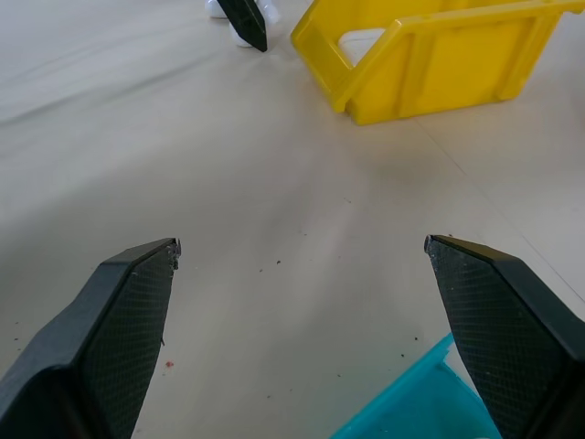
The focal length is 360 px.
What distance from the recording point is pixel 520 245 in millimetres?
198

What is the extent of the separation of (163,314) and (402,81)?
22.2cm

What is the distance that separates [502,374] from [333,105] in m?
0.220

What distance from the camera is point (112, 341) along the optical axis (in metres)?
0.062

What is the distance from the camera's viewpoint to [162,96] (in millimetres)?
309

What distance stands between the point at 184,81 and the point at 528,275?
1.049 ft

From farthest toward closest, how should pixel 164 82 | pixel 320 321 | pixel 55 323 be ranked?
pixel 164 82, pixel 320 321, pixel 55 323

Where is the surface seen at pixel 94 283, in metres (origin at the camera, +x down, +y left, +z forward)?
(0.012, 0.037, 0.068)

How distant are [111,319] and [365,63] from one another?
0.217 m

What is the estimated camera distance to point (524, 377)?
0.063 metres

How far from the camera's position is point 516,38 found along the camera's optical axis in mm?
242

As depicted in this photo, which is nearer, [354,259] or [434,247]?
[434,247]

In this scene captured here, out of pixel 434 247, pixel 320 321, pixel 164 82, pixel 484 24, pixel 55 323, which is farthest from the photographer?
pixel 164 82

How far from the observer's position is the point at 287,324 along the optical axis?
0.169 metres

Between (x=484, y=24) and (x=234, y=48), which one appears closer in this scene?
(x=484, y=24)

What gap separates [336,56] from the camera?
25.7 centimetres

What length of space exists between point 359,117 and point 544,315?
0.719 feet

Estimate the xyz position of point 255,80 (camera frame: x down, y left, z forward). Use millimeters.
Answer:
(-125, 29, 323)

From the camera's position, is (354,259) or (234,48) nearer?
(354,259)

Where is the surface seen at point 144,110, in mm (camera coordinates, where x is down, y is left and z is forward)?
(-91, 118, 297)

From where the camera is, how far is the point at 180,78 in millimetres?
328

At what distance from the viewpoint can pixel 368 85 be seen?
0.238 metres

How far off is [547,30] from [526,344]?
0.273 metres
